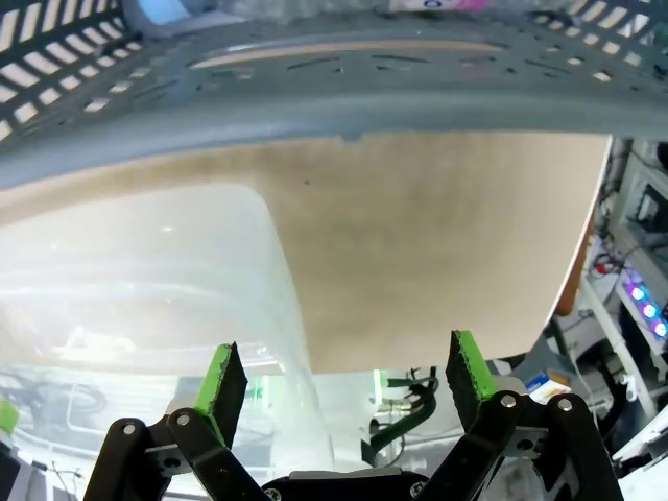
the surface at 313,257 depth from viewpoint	0.23 m.
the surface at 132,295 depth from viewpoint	0.25 m.
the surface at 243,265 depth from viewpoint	0.23 m.
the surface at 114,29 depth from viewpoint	0.13 m.
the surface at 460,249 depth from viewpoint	0.23 m.
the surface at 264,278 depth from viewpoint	0.24 m.
